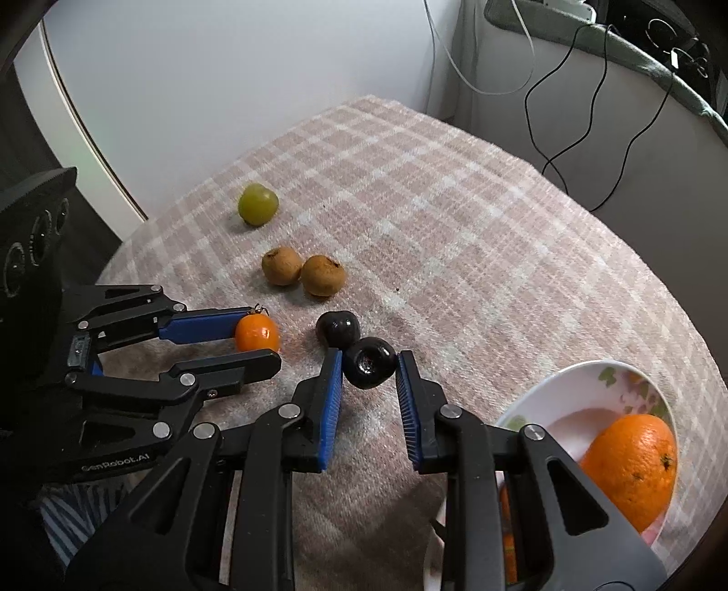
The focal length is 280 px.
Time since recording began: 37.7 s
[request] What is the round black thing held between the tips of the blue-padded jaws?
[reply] A dark, shiny fruit
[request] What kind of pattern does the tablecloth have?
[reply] A checked plaid pattern
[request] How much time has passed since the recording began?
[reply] 37.7 seconds have passed since the recording began.
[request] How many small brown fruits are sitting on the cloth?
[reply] There are two small brown fruits on the cloth.
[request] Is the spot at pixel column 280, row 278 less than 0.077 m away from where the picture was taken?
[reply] No.
